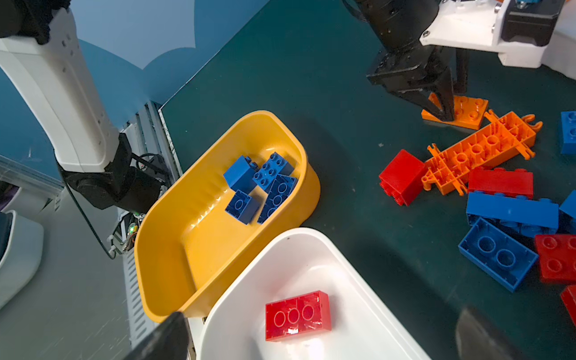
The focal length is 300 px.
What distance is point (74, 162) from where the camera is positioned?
40.7 centimetres

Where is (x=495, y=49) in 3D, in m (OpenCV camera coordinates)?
(0.167, -0.099, 0.218)

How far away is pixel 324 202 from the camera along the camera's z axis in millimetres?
371

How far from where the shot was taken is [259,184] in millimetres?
408

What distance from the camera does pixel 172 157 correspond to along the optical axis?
60.2 cm

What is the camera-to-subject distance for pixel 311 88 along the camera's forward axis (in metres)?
0.474

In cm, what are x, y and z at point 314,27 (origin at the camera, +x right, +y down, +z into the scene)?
(5.2, -27.1, 54.3)

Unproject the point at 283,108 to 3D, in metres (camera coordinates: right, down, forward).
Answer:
(-0.005, -0.113, 0.488)

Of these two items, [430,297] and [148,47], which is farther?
[148,47]

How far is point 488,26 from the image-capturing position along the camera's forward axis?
0.703ft

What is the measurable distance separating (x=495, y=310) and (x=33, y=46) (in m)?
0.451

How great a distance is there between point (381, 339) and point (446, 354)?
0.173ft

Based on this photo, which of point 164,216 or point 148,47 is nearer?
point 164,216

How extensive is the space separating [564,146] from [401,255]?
173 millimetres

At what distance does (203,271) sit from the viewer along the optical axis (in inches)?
16.71

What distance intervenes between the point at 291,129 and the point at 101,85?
0.504 meters

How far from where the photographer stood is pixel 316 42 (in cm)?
52.0

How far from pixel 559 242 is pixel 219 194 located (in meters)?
0.397

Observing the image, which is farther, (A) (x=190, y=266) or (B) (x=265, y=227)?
(A) (x=190, y=266)

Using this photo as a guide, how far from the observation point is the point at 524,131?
262 mm

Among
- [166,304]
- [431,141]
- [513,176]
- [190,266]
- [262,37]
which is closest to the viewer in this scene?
[513,176]

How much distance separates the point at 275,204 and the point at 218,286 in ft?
0.352

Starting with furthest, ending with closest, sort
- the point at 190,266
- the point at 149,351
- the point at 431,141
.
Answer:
the point at 190,266 → the point at 431,141 → the point at 149,351
